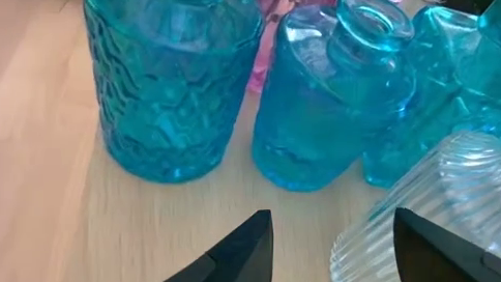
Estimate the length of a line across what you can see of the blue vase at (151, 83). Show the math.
Real span: about 6.1 cm
Opposite edges: (96, 83), (245, 83)
Apparent span = 245 - 96 = 149 px
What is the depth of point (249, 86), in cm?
22.1
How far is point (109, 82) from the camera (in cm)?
13.1
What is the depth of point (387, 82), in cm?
13.9
